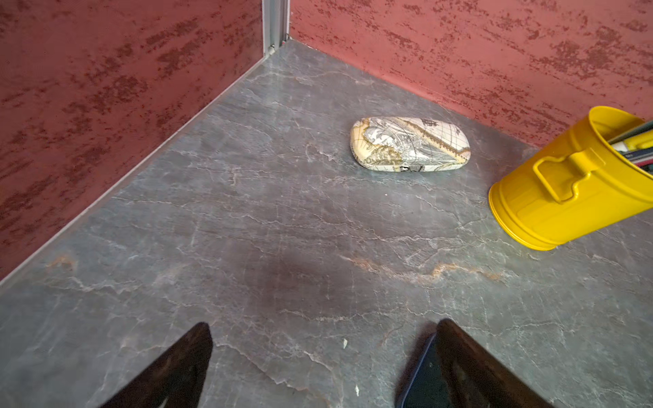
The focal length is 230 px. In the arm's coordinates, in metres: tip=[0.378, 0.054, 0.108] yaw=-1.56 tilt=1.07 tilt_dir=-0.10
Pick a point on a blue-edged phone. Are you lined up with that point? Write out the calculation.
Blue-edged phone: at (425, 393)
Going straight down, the gripper lands at: (300, 347)
Error right in the image ≈ 0.092 m
Error up in the image ≈ -0.027 m
Image right, in the arm's axes = (cos(yaw), sin(yaw)) = (cos(-1.56), sin(-1.56)) = (0.011, -1.000)
Image up, in the arm's axes = (-sin(yaw), cos(yaw)) = (1.000, 0.011)
Move = error right × image right + error up × image up = 0.092 × (0.011, -1.000) + (-0.027) × (1.000, 0.011) = (-0.026, -0.092) m
Goal = tip + move = (0.378, 0.054) + (-0.026, -0.092) = (0.352, -0.038) m
Length of the move = √((-0.026)² + (-0.092)²) = 0.096 m
Lined up (within 0.02 m)? 0.096 ≥ 0.02, so no
